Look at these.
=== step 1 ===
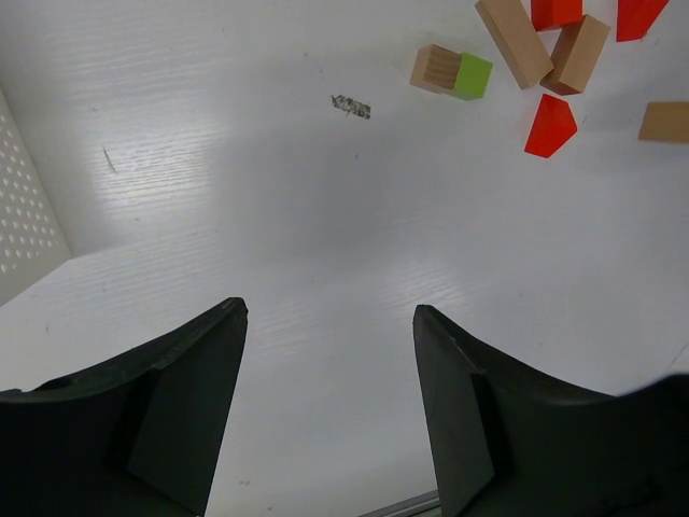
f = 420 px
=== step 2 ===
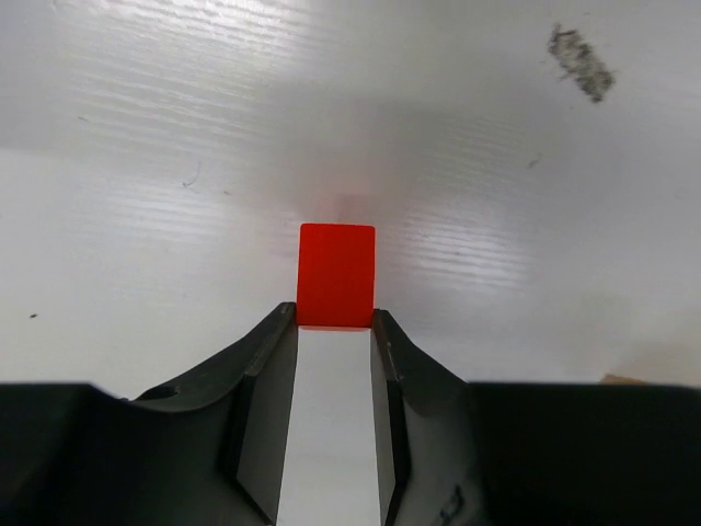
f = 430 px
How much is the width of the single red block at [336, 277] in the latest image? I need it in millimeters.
The single red block at [336, 277] in the latest image: about 25 mm.
